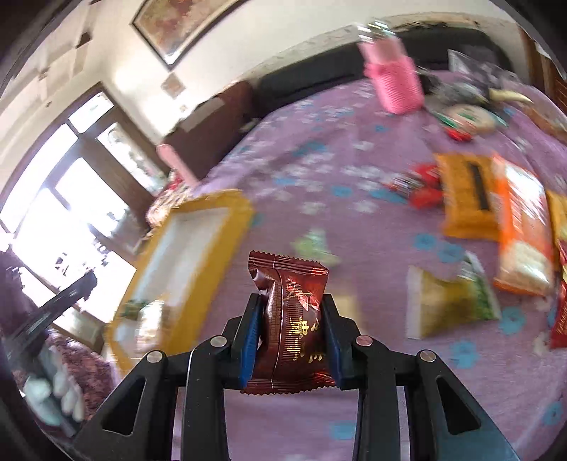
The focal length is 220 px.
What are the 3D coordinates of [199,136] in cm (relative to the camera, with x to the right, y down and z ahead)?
(-60.8, -73.2, 126.2)

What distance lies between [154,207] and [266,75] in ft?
6.503

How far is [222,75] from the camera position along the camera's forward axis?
1548 millimetres

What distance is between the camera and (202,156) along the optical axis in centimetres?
132.2

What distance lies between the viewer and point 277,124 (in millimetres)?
560

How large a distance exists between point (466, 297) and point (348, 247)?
0.124m

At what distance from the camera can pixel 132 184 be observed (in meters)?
2.489

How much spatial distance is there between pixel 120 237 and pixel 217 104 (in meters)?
2.362

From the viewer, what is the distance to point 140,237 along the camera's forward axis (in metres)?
2.690

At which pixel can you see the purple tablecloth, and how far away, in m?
[319,170], 0.310 m

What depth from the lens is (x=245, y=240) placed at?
0.974ft

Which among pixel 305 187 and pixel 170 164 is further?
pixel 170 164

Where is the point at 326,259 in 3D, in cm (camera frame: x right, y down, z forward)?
(3.7, 1.5, 21.4)

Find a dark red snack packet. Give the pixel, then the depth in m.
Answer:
(292, 319), 0.096 m

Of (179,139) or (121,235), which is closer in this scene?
(179,139)

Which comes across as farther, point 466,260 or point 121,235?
point 121,235

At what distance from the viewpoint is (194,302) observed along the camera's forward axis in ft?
0.750

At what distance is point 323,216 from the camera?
0.252m

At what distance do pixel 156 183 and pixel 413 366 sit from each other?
3612mm

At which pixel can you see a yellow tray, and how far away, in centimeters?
(184, 255), 35.3 centimeters
